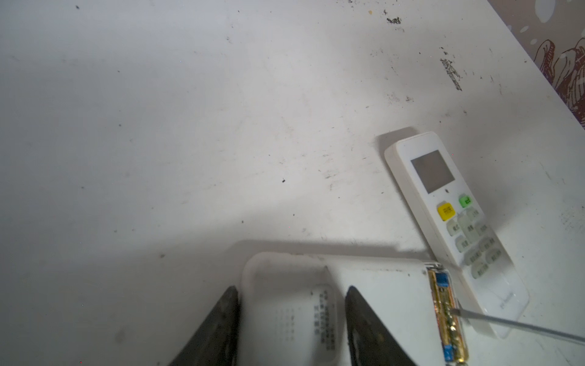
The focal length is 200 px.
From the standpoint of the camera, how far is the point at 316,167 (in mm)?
137

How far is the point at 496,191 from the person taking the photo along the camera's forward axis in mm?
201

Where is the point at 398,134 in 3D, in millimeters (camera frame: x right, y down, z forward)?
(93, -36, 178)

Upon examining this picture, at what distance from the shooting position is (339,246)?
4.90 inches

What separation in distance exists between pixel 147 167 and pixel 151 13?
10.4 centimetres

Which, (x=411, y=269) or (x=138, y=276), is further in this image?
(x=411, y=269)

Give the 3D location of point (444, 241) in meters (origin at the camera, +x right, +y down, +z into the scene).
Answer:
(0.101, 0.039, 0.135)

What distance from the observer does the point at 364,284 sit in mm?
107

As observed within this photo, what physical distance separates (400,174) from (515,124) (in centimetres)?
24.7

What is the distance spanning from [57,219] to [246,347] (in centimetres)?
9.3

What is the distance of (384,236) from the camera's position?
0.14 m

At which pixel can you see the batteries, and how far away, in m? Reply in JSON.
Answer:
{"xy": [446, 317], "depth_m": 0.120}

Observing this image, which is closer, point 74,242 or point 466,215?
point 74,242

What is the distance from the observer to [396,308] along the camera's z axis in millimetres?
108

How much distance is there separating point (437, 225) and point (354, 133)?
0.08m

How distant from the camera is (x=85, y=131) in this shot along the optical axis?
10.0cm

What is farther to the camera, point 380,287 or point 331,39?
point 331,39

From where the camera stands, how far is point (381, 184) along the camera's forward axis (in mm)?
153

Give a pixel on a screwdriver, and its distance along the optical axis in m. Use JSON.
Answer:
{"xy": [506, 323], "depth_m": 0.128}
